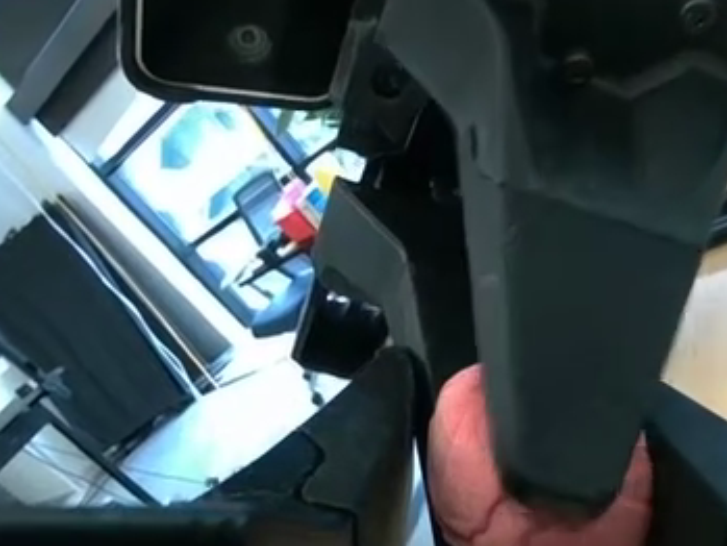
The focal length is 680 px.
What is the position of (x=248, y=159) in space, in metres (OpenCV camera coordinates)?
(-0.711, -0.722, 4.382)

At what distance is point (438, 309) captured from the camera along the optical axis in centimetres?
13.1

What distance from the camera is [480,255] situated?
0.087 meters

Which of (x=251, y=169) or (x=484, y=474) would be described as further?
(x=251, y=169)

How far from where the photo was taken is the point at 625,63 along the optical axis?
9.2cm

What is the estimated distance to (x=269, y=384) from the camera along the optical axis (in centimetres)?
430.1

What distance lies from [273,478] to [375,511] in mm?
10

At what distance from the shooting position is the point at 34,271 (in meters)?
4.474

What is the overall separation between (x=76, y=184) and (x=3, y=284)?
790 millimetres

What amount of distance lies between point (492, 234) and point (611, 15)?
0.119 ft

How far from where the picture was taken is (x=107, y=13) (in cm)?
397.7

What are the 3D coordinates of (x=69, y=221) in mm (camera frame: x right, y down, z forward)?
(-1917, -340, 4682)

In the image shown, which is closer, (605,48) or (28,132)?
(605,48)

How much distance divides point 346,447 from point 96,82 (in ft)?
15.736

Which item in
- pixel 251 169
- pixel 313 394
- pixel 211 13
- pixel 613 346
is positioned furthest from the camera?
pixel 251 169

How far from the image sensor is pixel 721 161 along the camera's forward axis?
88mm

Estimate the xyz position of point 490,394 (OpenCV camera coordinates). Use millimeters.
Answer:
(16, 15, 81)

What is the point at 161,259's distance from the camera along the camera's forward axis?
4904 millimetres

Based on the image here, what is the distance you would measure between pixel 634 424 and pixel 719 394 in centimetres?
52.3

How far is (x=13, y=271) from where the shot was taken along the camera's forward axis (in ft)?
14.538

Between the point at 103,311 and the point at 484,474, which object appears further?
the point at 103,311

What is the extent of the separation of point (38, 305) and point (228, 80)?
476.9cm

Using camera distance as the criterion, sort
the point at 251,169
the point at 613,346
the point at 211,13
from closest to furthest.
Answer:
the point at 613,346 < the point at 211,13 < the point at 251,169
